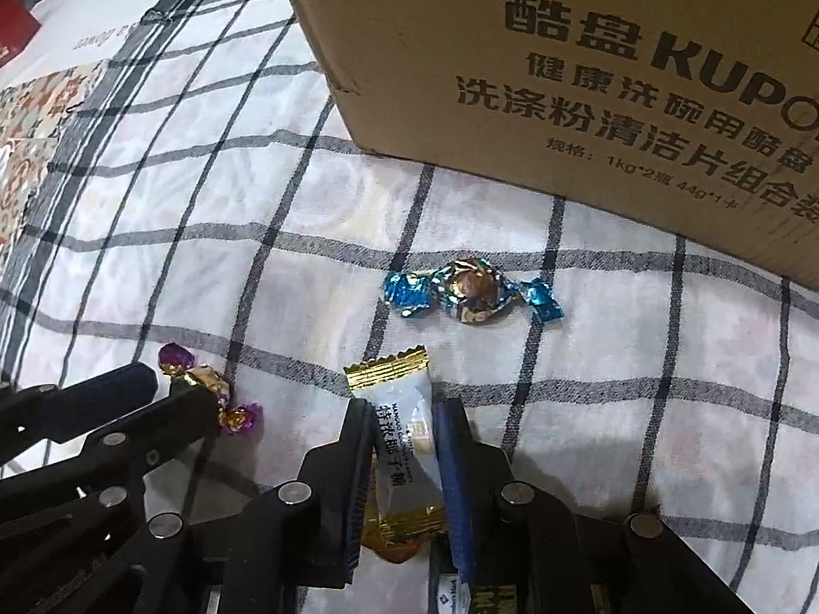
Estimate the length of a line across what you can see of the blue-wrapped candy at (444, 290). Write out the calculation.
True size ≈ 6.0 cm
Endpoints: (383, 290), (551, 290)
Size in the image = 551 - 383 = 168 px
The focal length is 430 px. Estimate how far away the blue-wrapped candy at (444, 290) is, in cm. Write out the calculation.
Distance = focal length × true size / size in the image = 430 × 6.0 / 168 = 15.4 cm
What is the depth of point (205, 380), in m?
0.16
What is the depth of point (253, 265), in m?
0.18
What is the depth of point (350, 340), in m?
0.17
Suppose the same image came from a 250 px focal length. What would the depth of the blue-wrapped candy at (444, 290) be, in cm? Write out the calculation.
Distance = focal length × true size / size in the image = 250 × 6.0 / 168 = 8.9 cm
